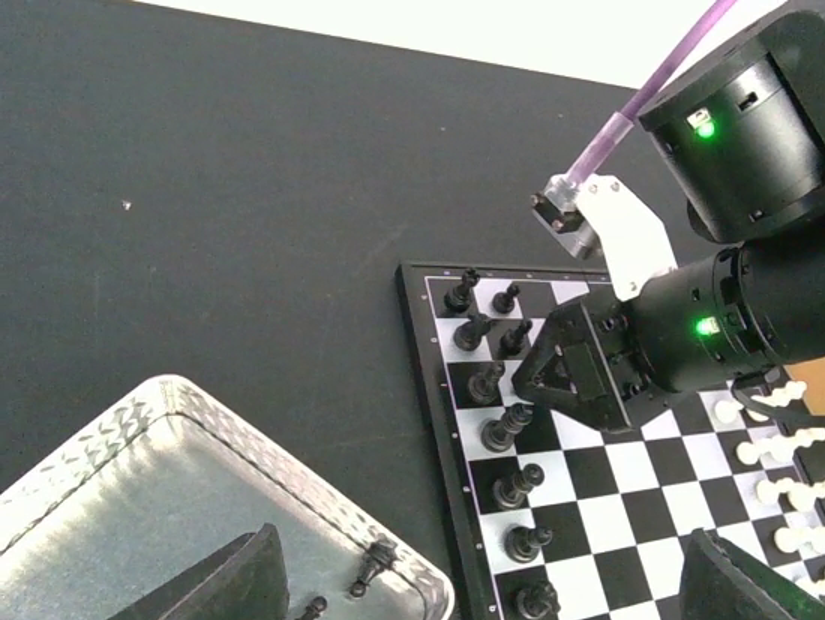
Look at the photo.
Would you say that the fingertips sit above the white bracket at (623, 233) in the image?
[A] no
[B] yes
A

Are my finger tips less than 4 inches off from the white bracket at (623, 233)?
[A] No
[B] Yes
A

